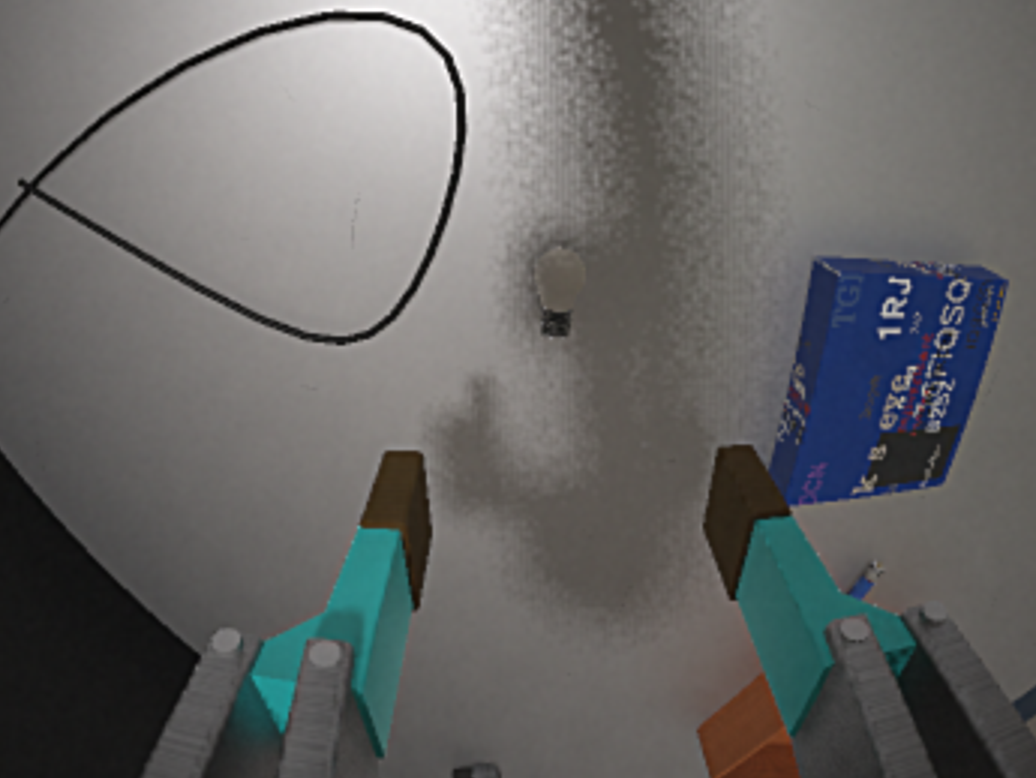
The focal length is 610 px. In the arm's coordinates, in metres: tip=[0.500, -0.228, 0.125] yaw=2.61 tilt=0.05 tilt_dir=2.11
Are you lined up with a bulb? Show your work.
Bulb: pixel (560, 289)
Going straight down, the gripper lands at: (534, 295)
Gap right in the image ≈ 0.008 m
Gap up in the image ≈ 0.008 m
Image right, in the arm's axes = (cos(yaw), sin(yaw)) = (cos(2.61), sin(2.61)) = (-0.862, 0.507)
Image up, in the arm's axes = (-sin(yaw), cos(yaw)) = (-0.507, -0.862)
Move = gap right * image right + gap up * image up = 0.008 * (-0.862, 0.507) + 0.008 * (-0.507, -0.862) = (-0.011, -0.003) m
Target = tip + move = (0.500, -0.228) + (-0.011, -0.003) = (0.489, -0.231) m
Length of the move = sqrt((-0.011)^2 + (-0.003)^2) = 0.011 m
Lined up (within 0.02 m)? 0.011 < 0.02, so yes
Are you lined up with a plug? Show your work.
Plug: pixel (475, 776)
Going straight down, the gripper lands at: (534, 295)
Gap right in the image ≈ -0.043 m
Gap up in the image ≈ -0.375 m
Image right, in the arm's axes = (cos(yaw), sin(yaw)) = (cos(2.61), sin(2.61)) = (-0.862, 0.507)
Image up, in the arm's axes = (-sin(yaw), cos(yaw)) = (-0.507, -0.862)
Move = gap right * image right + gap up * image up = -0.043 * (-0.862, 0.507) + (-0.375) * (-0.507, -0.862) = (0.227, 0.301) m
Target = tip + move = (0.500, -0.228) + (0.227, 0.301) = (0.727, 0.073) m
Length of the move = sqrt(0.227^2 + 0.301^2) = 0.377 m
Lined up (within 0.02 m)? 0.377 >= 0.02, so no
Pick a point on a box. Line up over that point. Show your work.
Box: pixel (884, 376)
Going straight down, the gripper lands at: (534, 295)
Gap right in the image ≈ 0.156 m
Gap up in the image ≈ -0.032 m
Image right, in the arm's axes = (cos(yaw), sin(yaw)) = (cos(2.61), sin(2.61)) = (-0.862, 0.507)
Image up, in the arm's axes = (-sin(yaw), cos(yaw)) = (-0.507, -0.862)
Move = gap right * image right + gap up * image up = 0.156 * (-0.862, 0.507) + (-0.032) * (-0.507, -0.862) = (-0.118, 0.107) m
Target = tip + move = (0.500, -0.228) + (-0.118, 0.107) = (0.382, -0.121) m
Length of the move = sqrt((-0.118)^2 + 0.107^2) = 0.159 m
Lined up already (within 0.02 m)? 0.159 >= 0.02, so no
